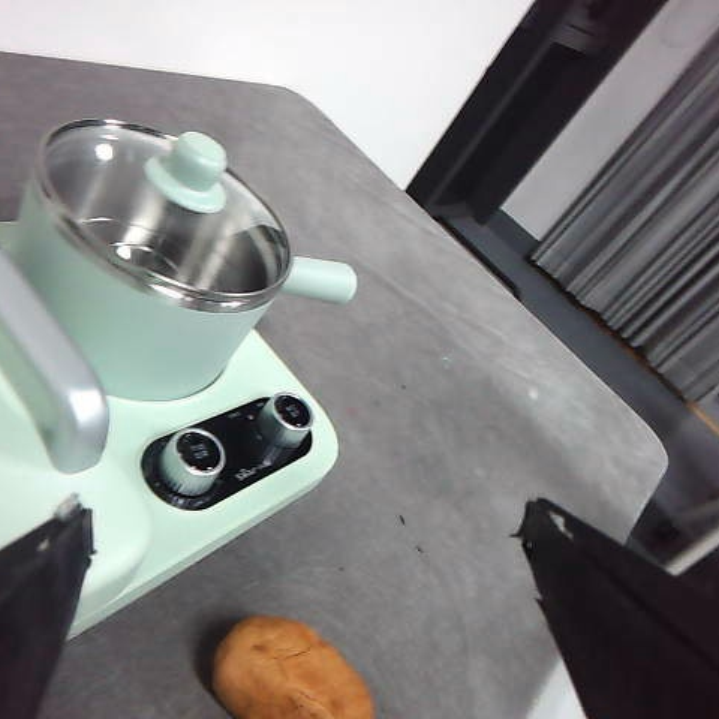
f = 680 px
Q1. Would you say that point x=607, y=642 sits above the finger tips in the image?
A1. no

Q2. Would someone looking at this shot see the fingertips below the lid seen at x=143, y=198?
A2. yes

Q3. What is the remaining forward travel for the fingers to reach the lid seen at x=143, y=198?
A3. around 29.0 cm

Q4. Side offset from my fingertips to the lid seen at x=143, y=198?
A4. left 9.6 cm

